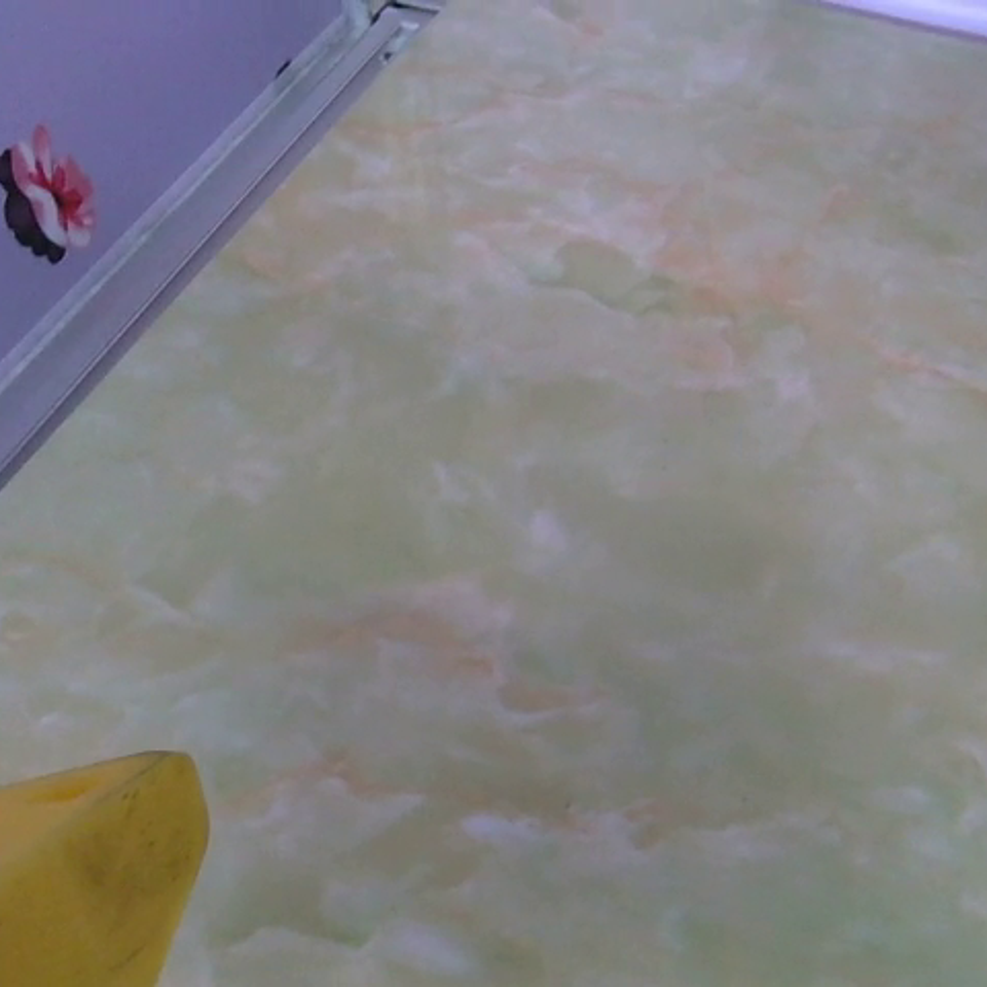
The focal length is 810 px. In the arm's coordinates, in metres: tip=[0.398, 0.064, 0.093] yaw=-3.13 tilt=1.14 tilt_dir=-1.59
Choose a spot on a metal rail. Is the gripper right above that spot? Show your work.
Metal rail: pixel (163, 258)
Where the gripper would land: (572, 877)
Offset right in the picture ≈ -0.155 m
Offset up in the picture ≈ 0.204 m
Picture right, in the arm's axes = (cos(yaw), sin(yaw)) = (cos(-3.13), sin(-3.13)) = (-1.000, -0.012)
Picture up, in the arm's axes = (-sin(yaw), cos(yaw)) = (0.012, -1.000)
Move = offset right × picture right + offset up × picture up = -0.155 × (-1.000, -0.012) + 0.204 × (0.012, -1.000) = (0.157, -0.202) m
Target = tip + move = (0.398, 0.064) + (0.157, -0.202) = (0.555, -0.138) m
Distance to move = √(0.157² + (-0.202)²) = 0.256 m
Lined up (within 0.02 m)? 0.256 ≥ 0.02, so no
